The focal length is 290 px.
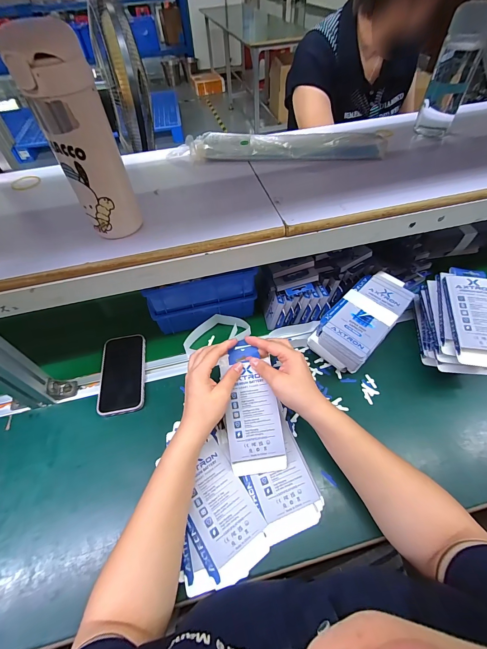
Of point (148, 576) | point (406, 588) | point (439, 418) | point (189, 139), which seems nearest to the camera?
point (406, 588)

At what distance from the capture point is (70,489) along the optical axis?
0.413 metres

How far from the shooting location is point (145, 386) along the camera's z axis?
19.89 inches

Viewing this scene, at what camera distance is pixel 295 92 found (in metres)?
0.808

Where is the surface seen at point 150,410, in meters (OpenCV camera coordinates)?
(-0.156, 0.144, 0.487)

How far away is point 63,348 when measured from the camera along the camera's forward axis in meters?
0.727

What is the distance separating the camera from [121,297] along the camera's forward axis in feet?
2.839

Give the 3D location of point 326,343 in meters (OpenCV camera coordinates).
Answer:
(0.137, 0.031, 0.477)

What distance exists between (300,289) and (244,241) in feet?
0.543

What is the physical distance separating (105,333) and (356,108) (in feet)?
3.179

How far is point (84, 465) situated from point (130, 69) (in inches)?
35.81

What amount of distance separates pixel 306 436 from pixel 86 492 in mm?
328

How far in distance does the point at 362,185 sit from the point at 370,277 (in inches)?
7.40

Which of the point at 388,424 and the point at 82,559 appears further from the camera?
the point at 388,424

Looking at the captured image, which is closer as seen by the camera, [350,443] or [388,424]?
[350,443]

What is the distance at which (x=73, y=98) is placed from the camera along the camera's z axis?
0.861ft

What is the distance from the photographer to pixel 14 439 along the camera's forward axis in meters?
0.459

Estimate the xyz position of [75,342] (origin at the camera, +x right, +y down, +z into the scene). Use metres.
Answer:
(-0.440, 0.047, 0.760)

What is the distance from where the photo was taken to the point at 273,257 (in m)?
0.492

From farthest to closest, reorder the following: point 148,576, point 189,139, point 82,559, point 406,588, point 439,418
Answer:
1. point 189,139
2. point 439,418
3. point 82,559
4. point 148,576
5. point 406,588

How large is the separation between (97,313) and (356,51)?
0.979 meters

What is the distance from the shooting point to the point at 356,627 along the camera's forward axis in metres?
0.081
